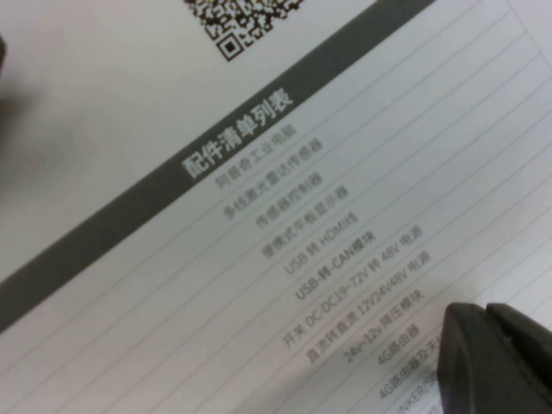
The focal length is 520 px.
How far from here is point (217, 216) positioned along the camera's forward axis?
0.378 ft

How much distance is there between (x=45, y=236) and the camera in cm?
11.0

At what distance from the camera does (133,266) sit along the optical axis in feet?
0.369

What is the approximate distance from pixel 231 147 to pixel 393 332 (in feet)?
0.187

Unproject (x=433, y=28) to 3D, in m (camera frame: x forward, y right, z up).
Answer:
(0.125, 0.038, 0.044)

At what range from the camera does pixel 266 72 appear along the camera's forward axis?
0.118m

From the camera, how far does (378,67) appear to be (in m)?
0.122

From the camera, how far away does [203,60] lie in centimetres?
11.5

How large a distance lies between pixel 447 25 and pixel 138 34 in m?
0.072

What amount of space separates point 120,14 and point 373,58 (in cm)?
5.7

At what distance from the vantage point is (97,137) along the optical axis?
111 mm

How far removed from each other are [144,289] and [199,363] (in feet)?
0.067

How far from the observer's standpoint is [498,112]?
4.99 inches

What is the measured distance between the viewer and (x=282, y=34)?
11.9cm

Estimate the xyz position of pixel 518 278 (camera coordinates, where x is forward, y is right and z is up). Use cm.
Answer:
(12.8, 6.0, -1.6)

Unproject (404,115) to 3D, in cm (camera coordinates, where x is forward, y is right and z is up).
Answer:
(12.3, 3.1, 2.3)

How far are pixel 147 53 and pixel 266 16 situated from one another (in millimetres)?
28
